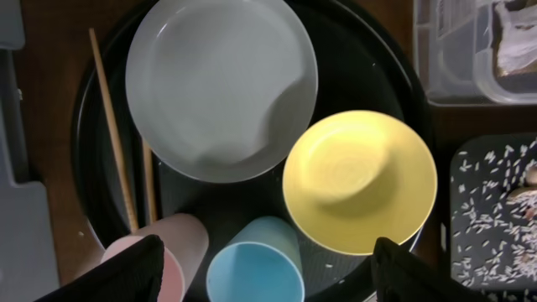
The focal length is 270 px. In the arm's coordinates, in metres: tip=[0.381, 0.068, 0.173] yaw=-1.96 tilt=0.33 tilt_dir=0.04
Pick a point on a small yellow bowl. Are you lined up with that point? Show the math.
Small yellow bowl: pixel (361, 170)
Spot straight below the gripper: (290, 171)
Gap right in the image ≈ 0.066 m
Gap up in the image ≈ -0.004 m
Image right, in the arm's axes = (cos(yaw), sin(yaw)) = (cos(-1.96), sin(-1.96)) = (-0.379, -0.925)
Image up, in the arm's axes = (-sin(yaw), cos(yaw)) = (0.925, -0.379)
Move = gap right * image right + gap up * image up = 0.066 * (-0.379, -0.925) + (-0.004) * (0.925, -0.379) = (-0.029, -0.060) m
Goal = tip + move = (0.381, 0.068) + (-0.029, -0.060) = (0.352, 0.008) m
Length of the move = sqrt((-0.029)^2 + (-0.060)^2) = 0.067 m
Lined up (within 0.02 m)? 0.067 >= 0.02, so no
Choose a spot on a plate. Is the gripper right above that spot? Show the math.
Plate: pixel (221, 80)
Spot straight below the gripper: (290, 171)
Gap right in the image ≈ -0.073 m
Gap up in the image ≈ 0.083 m
Image right, in the arm's axes = (cos(yaw), sin(yaw)) = (cos(-1.96), sin(-1.96)) = (-0.379, -0.925)
Image up, in the arm's axes = (-sin(yaw), cos(yaw)) = (0.925, -0.379)
Move = gap right * image right + gap up * image up = -0.073 * (-0.379, -0.925) + 0.083 * (0.925, -0.379) = (0.104, 0.036) m
Goal = tip + move = (0.381, 0.068) + (0.104, 0.036) = (0.485, 0.104) m
Length of the move = sqrt(0.104^2 + 0.036^2) = 0.110 m
Lined up (within 0.02 m)? 0.110 >= 0.02, so no
